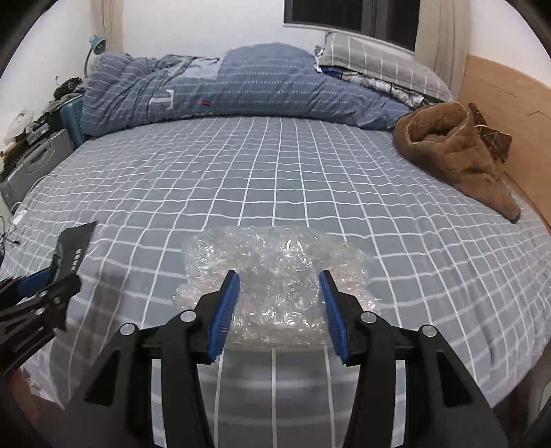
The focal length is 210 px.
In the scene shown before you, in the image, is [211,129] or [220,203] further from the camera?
[211,129]

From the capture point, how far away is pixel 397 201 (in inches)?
14.22

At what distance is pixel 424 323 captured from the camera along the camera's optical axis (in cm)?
19.2

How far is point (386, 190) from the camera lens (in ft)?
1.286

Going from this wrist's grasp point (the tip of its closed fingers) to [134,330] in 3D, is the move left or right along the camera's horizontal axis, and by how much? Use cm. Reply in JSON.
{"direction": "left", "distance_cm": 5.5}

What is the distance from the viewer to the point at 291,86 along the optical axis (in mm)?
651

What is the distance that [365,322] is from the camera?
0.068 m

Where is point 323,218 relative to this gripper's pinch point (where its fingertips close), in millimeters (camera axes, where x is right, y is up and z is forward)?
(64, 45, 187)

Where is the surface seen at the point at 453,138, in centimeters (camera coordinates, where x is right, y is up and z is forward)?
(47.2, 23.2, 39.6)

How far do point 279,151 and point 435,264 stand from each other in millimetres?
424

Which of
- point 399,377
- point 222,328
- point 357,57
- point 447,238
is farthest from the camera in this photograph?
point 357,57

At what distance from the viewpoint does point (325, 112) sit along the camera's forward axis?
0.707 metres

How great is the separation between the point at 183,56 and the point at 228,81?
0.426 meters

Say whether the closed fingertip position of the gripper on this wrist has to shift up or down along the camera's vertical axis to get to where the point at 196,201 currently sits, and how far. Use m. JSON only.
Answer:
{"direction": "up", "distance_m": 0.075}

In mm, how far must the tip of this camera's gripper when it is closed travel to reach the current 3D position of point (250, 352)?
97

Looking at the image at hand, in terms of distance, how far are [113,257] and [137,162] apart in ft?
1.146

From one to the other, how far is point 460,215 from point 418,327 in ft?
1.005

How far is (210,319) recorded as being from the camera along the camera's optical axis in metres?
0.072

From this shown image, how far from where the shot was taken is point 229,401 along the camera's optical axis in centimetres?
12.9

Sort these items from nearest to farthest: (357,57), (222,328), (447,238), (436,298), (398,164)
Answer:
(222,328), (436,298), (447,238), (398,164), (357,57)

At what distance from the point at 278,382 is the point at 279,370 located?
0.038ft

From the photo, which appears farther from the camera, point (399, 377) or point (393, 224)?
point (393, 224)

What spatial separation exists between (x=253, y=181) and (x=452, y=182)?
53.3 cm

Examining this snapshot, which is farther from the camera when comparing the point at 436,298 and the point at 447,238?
the point at 447,238

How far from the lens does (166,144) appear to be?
547mm

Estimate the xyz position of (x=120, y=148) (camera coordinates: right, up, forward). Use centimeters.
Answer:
(-56.5, 26.9, 55.6)

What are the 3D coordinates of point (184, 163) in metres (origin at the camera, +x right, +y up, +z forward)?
(-0.228, 0.144, 0.451)
